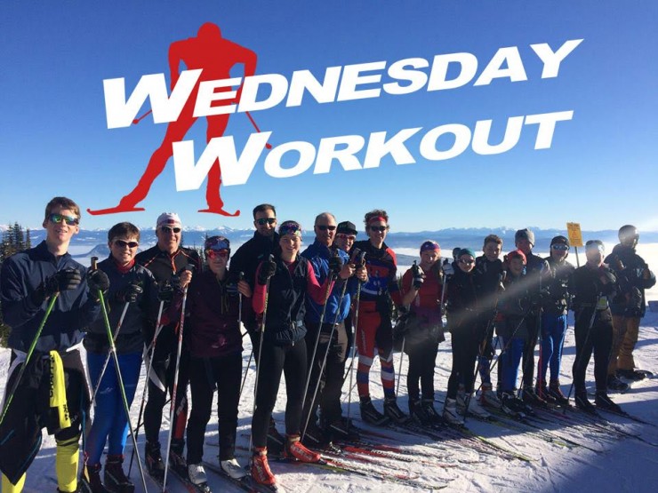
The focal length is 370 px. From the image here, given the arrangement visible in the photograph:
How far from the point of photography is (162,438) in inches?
181

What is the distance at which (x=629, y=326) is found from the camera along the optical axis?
23.9 feet

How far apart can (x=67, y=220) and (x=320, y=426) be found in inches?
143

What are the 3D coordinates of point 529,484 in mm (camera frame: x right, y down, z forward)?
(2076, 2467, 3816)

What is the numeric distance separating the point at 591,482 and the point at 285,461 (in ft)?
10.6

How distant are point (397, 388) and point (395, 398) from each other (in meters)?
1.20

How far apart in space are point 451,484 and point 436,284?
2.40 metres

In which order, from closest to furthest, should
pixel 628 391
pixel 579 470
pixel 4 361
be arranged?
pixel 579 470
pixel 628 391
pixel 4 361

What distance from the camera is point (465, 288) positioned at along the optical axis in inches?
208

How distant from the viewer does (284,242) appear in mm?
3789

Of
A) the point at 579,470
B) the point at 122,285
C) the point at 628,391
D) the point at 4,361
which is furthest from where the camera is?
the point at 4,361

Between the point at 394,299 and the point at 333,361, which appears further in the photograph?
the point at 394,299

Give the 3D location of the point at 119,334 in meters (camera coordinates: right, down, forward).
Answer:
(-1.92, 0.81, 3.38)

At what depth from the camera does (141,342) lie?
11.5ft

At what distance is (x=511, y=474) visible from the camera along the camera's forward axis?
13.0ft

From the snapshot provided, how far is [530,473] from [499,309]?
2187mm

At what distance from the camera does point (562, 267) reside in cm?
584

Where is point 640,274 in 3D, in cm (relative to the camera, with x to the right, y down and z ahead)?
(597, 54, 705)

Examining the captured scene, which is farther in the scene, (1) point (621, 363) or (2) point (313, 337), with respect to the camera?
(1) point (621, 363)

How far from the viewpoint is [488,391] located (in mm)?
5895

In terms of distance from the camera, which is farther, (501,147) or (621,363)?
(501,147)

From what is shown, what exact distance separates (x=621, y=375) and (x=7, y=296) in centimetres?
975

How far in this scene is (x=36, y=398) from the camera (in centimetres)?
277
